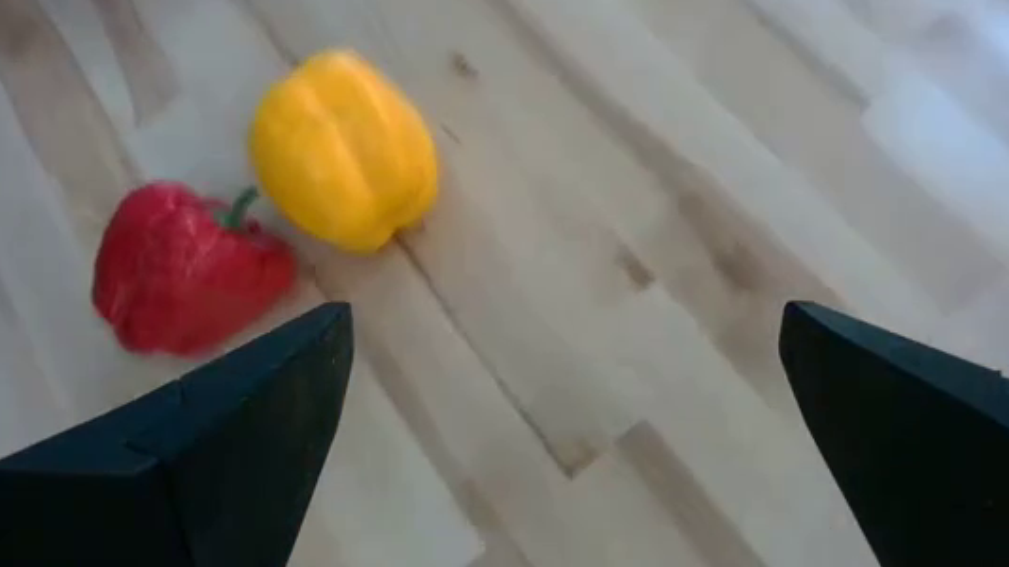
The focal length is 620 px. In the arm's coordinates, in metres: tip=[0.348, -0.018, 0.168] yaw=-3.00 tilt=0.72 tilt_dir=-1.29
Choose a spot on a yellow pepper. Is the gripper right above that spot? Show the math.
Yellow pepper: at (341, 137)
Spot straight below the gripper: (593, 414)
Offset right in the picture ≈ -0.097 m
Offset up in the picture ≈ 0.103 m
Picture right, in the arm's axes = (cos(yaw), sin(yaw)) = (cos(-3.00), sin(-3.00)) = (-0.990, -0.141)
Picture up, in the arm's axes = (-sin(yaw), cos(yaw)) = (0.141, -0.990)
Move = offset right * picture right + offset up * picture up = -0.097 * (-0.990, -0.141) + 0.103 * (0.141, -0.990) = (0.111, -0.088) m
Target = tip + move = (0.348, -0.018) + (0.111, -0.088) = (0.459, -0.106) m
Distance to move = sqrt(0.111^2 + (-0.088)^2) = 0.142 m
Lined up (within 0.02 m)? 0.142 >= 0.02, so no
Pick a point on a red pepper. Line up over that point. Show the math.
Red pepper: at (193, 271)
Spot straight below the gripper: (593, 414)
Offset right in the picture ≈ -0.157 m
Offset up in the picture ≈ 0.051 m
Picture right, in the arm's axes = (cos(yaw), sin(yaw)) = (cos(-3.00), sin(-3.00)) = (-0.990, -0.141)
Picture up, in the arm's axes = (-sin(yaw), cos(yaw)) = (0.141, -0.990)
Move = offset right * picture right + offset up * picture up = -0.157 * (-0.990, -0.141) + 0.051 * (0.141, -0.990) = (0.163, -0.028) m
Target = tip + move = (0.348, -0.018) + (0.163, -0.028) = (0.511, -0.046) m
Distance to move = sqrt(0.163^2 + (-0.028)^2) = 0.165 m
Lined up to begin with (within 0.02 m)? 0.165 >= 0.02, so no
